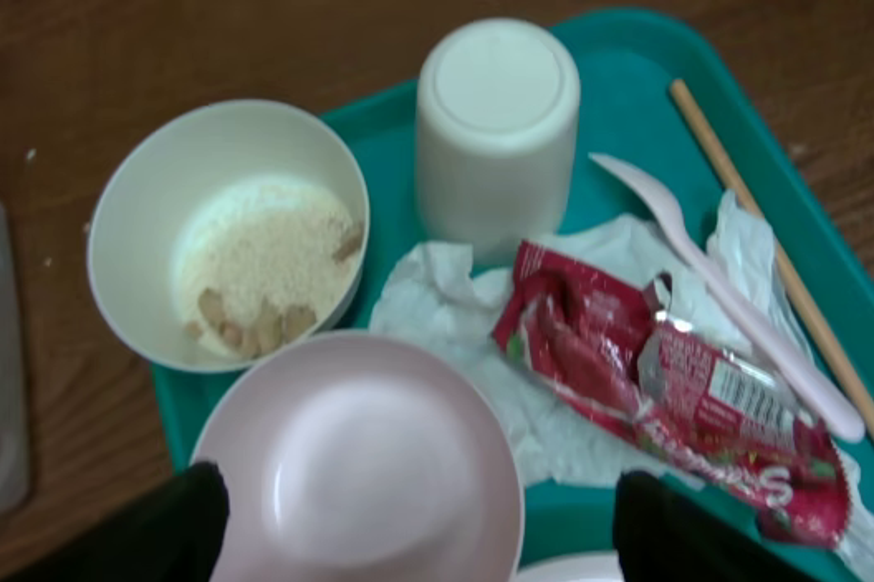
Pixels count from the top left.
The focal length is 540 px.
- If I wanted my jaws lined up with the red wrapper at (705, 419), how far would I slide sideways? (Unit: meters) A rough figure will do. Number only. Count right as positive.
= 0.11
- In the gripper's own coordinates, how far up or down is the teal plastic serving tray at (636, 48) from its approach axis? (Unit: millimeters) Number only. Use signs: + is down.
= -67
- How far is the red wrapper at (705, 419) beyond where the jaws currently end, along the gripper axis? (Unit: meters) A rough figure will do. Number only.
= 0.09
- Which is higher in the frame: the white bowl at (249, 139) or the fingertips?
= the white bowl at (249, 139)
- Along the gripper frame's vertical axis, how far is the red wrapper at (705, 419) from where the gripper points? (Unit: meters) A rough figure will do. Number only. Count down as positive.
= 0.06
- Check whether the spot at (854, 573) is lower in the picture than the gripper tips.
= yes
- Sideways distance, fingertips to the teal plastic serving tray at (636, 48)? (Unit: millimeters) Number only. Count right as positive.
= 111
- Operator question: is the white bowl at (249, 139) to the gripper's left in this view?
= yes
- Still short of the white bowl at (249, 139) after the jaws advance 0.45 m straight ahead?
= no
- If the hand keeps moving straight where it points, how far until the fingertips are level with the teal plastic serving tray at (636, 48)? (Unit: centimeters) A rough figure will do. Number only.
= 24
